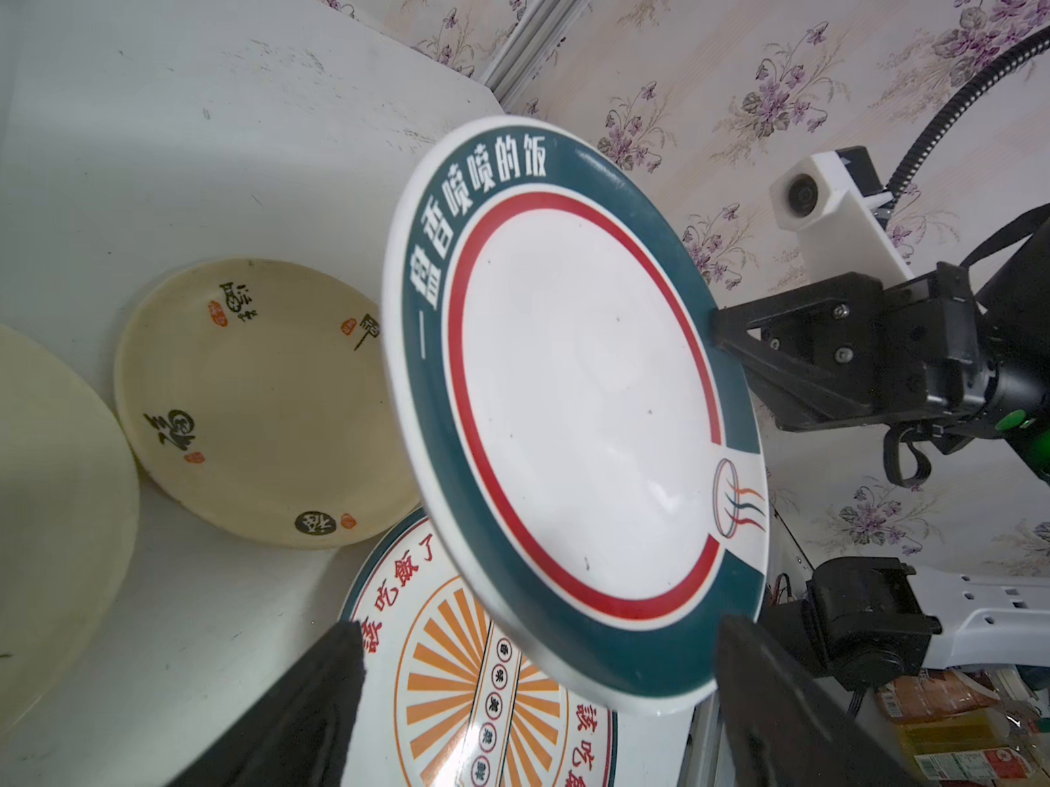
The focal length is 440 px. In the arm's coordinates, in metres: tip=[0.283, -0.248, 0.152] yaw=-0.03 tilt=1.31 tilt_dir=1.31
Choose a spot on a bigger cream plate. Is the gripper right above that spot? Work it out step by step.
Bigger cream plate: pixel (29, 471)
Going straight down, the gripper lands at: (540, 643)
Error right in the picture ≈ -0.114 m
Error up in the picture ≈ 0.058 m
Picture right, in the arm's axes = (cos(yaw), sin(yaw)) = (cos(-0.03), sin(-0.03)) = (1.000, -0.030)
Picture up, in the arm's axes = (-sin(yaw), cos(yaw)) = (0.030, 1.000)
Move = error right × picture right + error up × picture up = -0.114 × (1.000, -0.030) + 0.058 × (0.030, 1.000) = (-0.112, 0.061) m
Target = tip + move = (0.283, -0.248) + (-0.112, 0.061) = (0.171, -0.187) m
Distance to move = √((-0.112)² + 0.061²) = 0.128 m
Lined up (within 0.02 m)? 0.128 ≥ 0.02, so no
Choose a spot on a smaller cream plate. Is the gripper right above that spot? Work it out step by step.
Smaller cream plate: pixel (252, 400)
Going straight down, the gripper lands at: (540, 643)
Error right in the picture ≈ -0.067 m
Error up in the picture ≈ 0.118 m
Picture right, in the arm's axes = (cos(yaw), sin(yaw)) = (cos(-0.03), sin(-0.03)) = (1.000, -0.030)
Picture up, in the arm's axes = (-sin(yaw), cos(yaw)) = (0.030, 1.000)
Move = error right × picture right + error up × picture up = -0.067 × (1.000, -0.030) + 0.118 × (0.030, 1.000) = (-0.063, 0.120) m
Target = tip + move = (0.283, -0.248) + (-0.063, 0.120) = (0.220, -0.128) m
Distance to move = √((-0.063)² + 0.120²) = 0.136 m
Lined up (within 0.02 m)? 0.136 ≥ 0.02, so no
